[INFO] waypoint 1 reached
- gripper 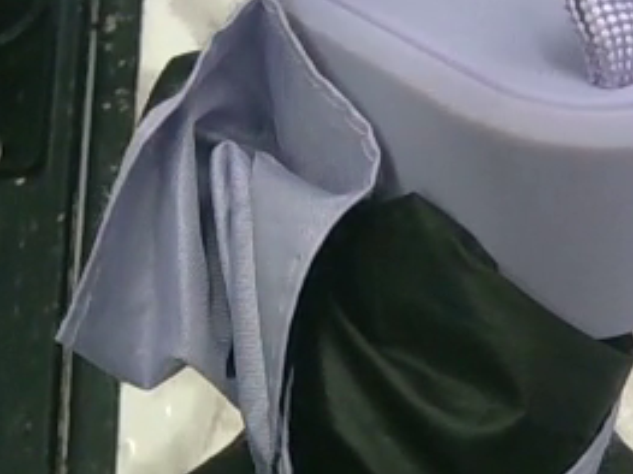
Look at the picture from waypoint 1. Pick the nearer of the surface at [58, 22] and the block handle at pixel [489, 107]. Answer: the block handle at pixel [489, 107]
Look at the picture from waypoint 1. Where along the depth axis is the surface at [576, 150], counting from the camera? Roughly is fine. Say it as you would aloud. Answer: three inches
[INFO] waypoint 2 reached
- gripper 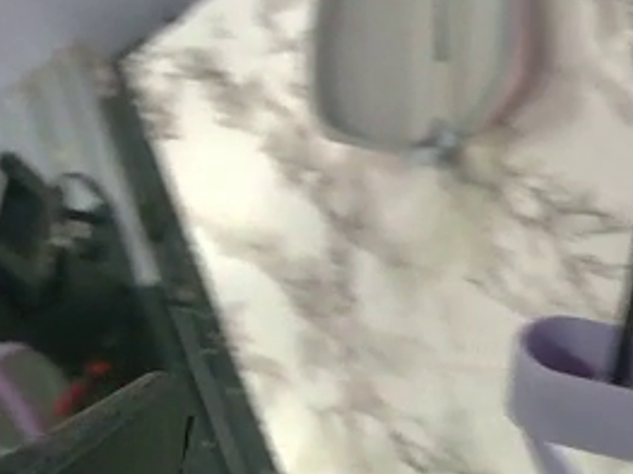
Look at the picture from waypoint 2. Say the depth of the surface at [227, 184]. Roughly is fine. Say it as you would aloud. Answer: twenty-six inches
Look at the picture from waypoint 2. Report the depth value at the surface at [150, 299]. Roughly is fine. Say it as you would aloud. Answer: twenty-five inches
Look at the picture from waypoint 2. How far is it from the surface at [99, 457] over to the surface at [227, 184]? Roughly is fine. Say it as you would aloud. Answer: twenty-one inches
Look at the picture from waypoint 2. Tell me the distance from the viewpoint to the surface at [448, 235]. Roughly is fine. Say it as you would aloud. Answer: twenty-one inches
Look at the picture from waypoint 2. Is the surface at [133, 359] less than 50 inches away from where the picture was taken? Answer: yes
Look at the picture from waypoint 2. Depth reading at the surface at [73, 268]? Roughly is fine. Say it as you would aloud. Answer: twenty-four inches
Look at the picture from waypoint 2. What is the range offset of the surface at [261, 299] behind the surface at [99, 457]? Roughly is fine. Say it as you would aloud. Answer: nineteen inches
